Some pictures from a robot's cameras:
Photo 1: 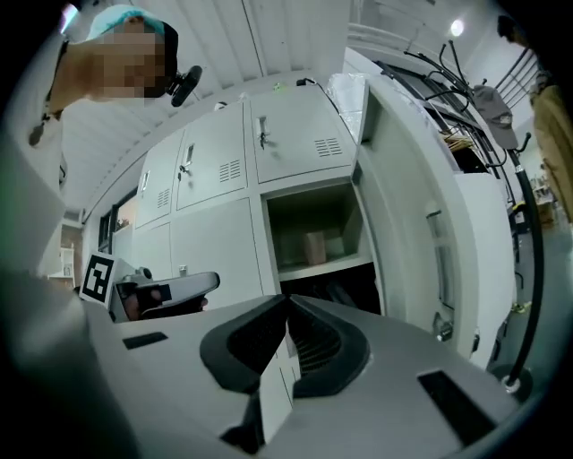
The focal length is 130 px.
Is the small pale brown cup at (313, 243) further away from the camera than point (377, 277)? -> yes
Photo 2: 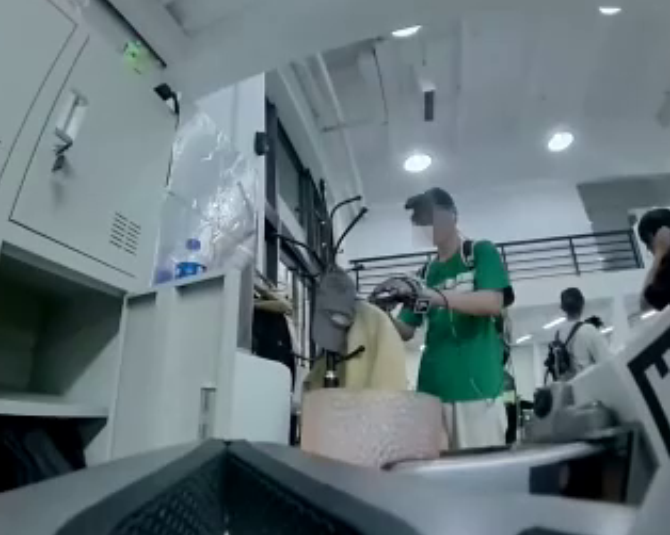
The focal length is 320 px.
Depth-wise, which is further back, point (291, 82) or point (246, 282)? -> point (291, 82)
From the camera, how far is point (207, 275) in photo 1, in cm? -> 15.5
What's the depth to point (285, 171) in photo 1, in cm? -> 33.8
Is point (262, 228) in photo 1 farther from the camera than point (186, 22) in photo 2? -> no
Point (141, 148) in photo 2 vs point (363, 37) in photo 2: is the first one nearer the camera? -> yes
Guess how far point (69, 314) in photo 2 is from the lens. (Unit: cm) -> 54.8
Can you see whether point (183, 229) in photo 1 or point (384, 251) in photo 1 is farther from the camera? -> point (183, 229) in photo 1
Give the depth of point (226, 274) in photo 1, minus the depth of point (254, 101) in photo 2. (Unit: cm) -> -225.4
